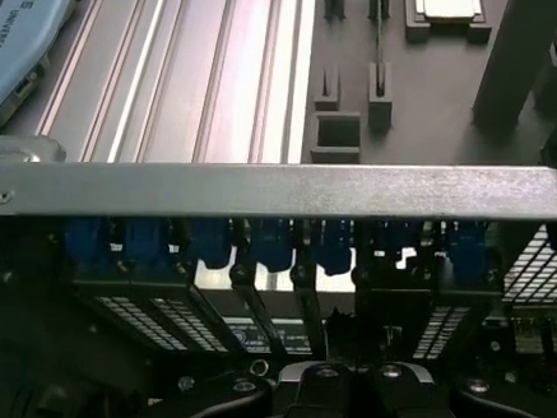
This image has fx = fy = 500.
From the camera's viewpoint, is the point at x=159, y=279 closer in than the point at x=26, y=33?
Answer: yes
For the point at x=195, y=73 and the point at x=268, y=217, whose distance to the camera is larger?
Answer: the point at x=195, y=73
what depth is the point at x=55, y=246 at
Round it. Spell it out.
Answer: seven inches
